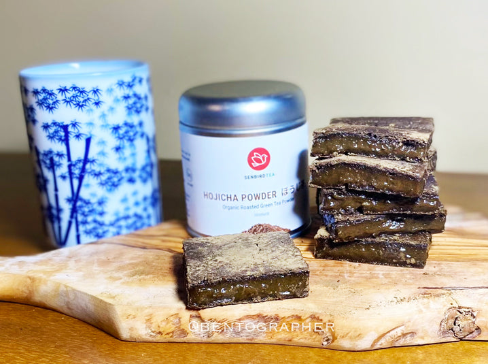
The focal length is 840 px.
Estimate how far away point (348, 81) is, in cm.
56.5
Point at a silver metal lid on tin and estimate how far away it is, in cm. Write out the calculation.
Pixel: (241, 108)
Endpoints: (179, 111), (304, 104)
Size in pixels = sqrt((304 - 179)**2 + (111 - 104)**2) = 125 px
Physical size ~ 6.1 cm
Depth = focal length * physical size / size in pixels = 840 * 6.1 / 125 = 41.0 cm
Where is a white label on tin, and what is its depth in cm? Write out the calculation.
Pixel: (246, 181)
Endpoints: (185, 188), (307, 175)
Size in pixels = sqrt((307 - 185)**2 + (188 - 175)**2) = 123 px
Physical size ~ 6.1 cm
Depth = focal length * physical size / size in pixels = 840 * 6.1 / 123 = 41.7 cm
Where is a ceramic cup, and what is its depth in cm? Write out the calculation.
Pixel: (93, 147)
Endpoints: (81, 62), (104, 236)
Size in pixels = sqrt((104 - 81)**2 + (236 - 62)**2) = 176 px
Physical size ~ 9.2 cm
Depth = focal length * physical size / size in pixels = 840 * 9.2 / 176 = 43.9 cm
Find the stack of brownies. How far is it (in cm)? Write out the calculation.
Pixel: (376, 190)
Endpoints: (368, 118), (383, 263)
Size in pixels = sqrt((383 - 368)**2 + (263 - 118)**2) = 146 px
Physical size ~ 6.9 cm
Depth = focal length * physical size / size in pixels = 840 * 6.9 / 146 = 39.7 cm
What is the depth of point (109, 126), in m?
0.437
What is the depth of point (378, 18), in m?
0.542
